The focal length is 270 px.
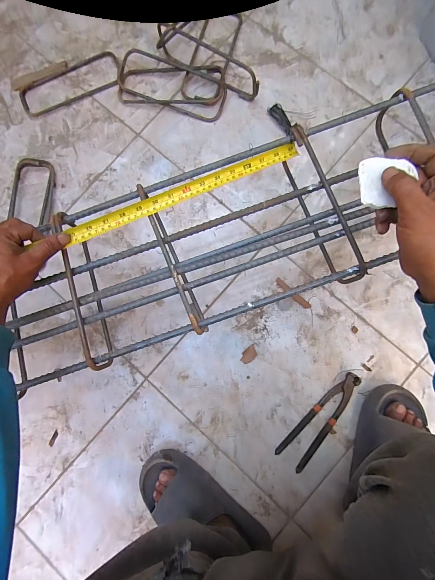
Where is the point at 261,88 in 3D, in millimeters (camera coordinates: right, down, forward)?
(105, -477, 638)

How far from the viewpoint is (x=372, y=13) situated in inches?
25.57

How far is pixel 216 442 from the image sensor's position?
1.828 feet

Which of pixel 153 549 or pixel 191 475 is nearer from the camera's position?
pixel 153 549

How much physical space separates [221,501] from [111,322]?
42.0 cm

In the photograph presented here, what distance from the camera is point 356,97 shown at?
623 mm

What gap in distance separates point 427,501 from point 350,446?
41.9 centimetres

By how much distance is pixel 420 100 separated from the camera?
2.079ft

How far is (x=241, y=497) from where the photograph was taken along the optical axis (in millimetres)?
541

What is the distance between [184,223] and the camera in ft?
2.01

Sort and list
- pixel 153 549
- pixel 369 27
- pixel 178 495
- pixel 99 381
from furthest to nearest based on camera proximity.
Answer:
pixel 369 27 → pixel 99 381 → pixel 178 495 → pixel 153 549

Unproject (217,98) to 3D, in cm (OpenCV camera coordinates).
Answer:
(0.0, -44.6, 62.6)

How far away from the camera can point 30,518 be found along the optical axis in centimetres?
56.1

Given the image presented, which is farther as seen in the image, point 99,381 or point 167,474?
point 99,381

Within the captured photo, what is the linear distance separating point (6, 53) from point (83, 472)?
3.405 feet

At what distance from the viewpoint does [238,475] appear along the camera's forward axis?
549 millimetres

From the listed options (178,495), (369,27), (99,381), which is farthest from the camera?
(369,27)

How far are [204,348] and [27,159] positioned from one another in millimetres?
602

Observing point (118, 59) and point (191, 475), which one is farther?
point (118, 59)

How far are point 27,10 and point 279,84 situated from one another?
68.9cm

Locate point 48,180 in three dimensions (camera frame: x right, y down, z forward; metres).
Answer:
(-0.399, -0.258, 0.636)

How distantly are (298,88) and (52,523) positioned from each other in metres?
1.10

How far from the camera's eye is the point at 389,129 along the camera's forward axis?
614 mm
